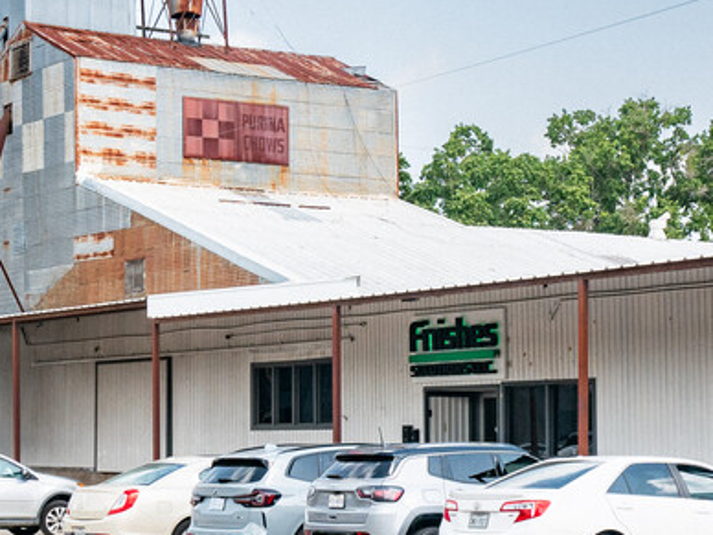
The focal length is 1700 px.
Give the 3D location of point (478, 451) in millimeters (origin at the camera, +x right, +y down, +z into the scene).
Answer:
(1417, 2132, 19642)

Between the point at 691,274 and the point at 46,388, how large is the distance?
2285cm

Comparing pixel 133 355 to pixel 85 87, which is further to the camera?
pixel 85 87

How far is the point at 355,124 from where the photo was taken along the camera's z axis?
54.9 meters

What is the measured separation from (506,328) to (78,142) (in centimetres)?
2245

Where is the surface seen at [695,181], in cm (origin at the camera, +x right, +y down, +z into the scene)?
(1492, -381, 7448)

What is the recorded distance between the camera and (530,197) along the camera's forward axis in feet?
245

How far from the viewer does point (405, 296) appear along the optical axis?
27.8 meters

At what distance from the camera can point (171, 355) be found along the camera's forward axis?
3914 cm

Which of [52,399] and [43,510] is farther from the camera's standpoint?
[52,399]

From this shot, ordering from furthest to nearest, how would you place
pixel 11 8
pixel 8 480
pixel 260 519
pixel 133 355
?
pixel 11 8, pixel 133 355, pixel 8 480, pixel 260 519

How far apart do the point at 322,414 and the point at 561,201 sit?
136 feet

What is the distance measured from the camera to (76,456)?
42.3 meters

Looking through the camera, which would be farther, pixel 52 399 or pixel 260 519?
pixel 52 399

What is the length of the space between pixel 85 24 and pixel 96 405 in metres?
20.9

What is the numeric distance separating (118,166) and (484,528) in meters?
33.5

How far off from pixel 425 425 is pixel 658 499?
1391 cm

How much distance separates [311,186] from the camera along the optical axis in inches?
2112

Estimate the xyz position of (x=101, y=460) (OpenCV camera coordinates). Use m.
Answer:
(-6.12, 4.65, 41.20)

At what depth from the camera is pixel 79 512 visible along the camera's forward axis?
77.6 feet

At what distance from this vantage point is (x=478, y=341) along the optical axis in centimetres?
2995

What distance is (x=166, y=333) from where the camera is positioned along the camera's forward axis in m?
39.3

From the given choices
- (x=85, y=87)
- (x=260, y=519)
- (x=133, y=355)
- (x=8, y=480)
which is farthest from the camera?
(x=85, y=87)
